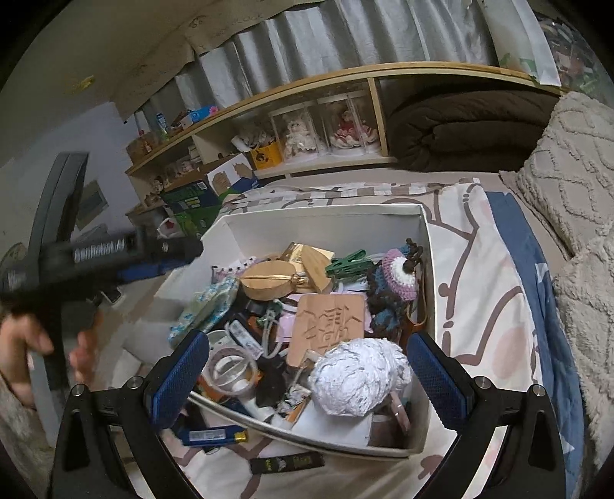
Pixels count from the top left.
The surface at column 412, row 162 or the carved wooden plaque at pixel column 330, row 324: which one is farther away from the camera? -> surface at column 412, row 162
How far is the surface at column 177, row 441 from me, looking through this camera (metres)? Number only. -> 0.205
Does the camera see the surface at column 347, row 109 from a shorter distance than the surface at column 391, row 405? Write 1 for yes and 0 for no. -> 0
Tell me the distance between the camera and the surface at column 389, row 356. Answer in metres. Number only. -> 0.140
Can you see whether the surface at column 265, row 143 or the surface at column 403, row 331 is farther from the camera? -> surface at column 265, row 143
